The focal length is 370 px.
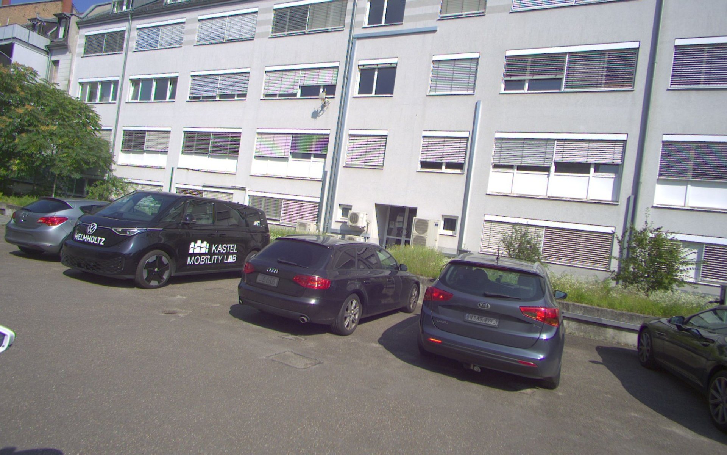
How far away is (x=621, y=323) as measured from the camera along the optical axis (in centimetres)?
780

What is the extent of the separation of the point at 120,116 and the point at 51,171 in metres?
4.89

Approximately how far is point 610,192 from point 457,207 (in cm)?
515

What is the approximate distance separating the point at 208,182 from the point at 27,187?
13.5 meters

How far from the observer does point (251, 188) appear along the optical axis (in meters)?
18.9

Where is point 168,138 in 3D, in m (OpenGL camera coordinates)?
(-11.36, 5.51, -21.59)

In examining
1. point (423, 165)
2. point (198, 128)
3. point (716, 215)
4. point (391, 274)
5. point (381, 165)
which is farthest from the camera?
point (198, 128)

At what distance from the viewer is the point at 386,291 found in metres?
6.99

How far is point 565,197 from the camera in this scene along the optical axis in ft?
43.9

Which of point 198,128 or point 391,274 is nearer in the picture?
point 391,274

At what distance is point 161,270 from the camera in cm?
726

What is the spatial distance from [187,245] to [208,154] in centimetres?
1389

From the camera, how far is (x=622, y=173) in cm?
1269

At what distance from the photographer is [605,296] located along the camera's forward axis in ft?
28.0

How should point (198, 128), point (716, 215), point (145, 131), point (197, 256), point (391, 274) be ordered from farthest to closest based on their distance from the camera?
point (145, 131) > point (198, 128) > point (716, 215) > point (197, 256) > point (391, 274)

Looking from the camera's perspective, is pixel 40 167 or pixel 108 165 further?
pixel 108 165

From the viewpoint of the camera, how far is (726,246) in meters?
11.6

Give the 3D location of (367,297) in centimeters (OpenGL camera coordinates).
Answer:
(4, -94, -618)

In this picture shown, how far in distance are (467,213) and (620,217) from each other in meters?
5.04

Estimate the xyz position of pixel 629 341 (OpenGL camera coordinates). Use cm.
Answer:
(552, -207, -779)

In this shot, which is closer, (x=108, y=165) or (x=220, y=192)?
(x=220, y=192)

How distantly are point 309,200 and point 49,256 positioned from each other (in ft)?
32.7

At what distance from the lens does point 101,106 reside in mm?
24047
